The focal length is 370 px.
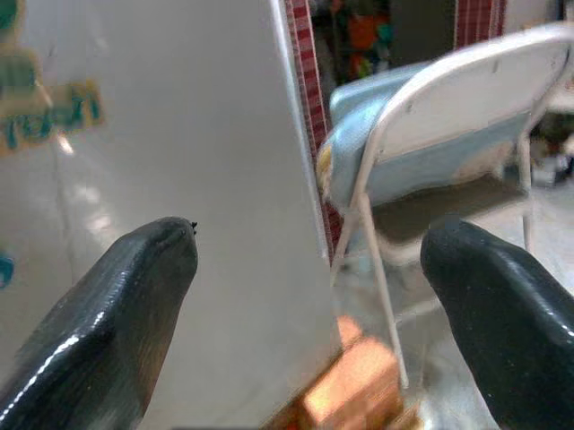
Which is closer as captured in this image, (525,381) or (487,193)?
(525,381)

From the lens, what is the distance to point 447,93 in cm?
61.5

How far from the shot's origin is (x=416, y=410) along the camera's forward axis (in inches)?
33.99

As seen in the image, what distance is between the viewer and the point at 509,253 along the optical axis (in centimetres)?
7.3

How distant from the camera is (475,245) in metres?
0.080

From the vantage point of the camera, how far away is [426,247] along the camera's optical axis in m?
0.102

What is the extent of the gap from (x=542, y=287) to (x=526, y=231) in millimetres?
1025

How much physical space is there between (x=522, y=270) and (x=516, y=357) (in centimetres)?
1.6

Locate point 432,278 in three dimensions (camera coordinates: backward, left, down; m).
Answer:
(-0.099, -0.039, 0.017)

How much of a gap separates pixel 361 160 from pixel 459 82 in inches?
8.24

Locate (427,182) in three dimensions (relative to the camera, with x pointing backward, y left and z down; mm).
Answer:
(-896, -342, -86)

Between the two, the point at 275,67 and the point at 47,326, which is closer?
the point at 47,326

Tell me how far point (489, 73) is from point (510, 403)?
687 mm

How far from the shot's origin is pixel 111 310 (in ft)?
0.199

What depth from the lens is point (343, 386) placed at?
785mm

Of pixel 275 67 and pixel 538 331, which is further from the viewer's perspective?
pixel 275 67

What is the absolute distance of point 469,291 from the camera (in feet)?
0.266

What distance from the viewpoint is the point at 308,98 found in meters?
1.030

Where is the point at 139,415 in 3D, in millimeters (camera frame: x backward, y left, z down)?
(-72, 30, 40)

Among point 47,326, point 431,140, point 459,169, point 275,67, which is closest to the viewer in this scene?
point 47,326

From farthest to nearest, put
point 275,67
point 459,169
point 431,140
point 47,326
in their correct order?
point 459,169
point 431,140
point 275,67
point 47,326

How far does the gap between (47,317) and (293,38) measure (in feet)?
3.306
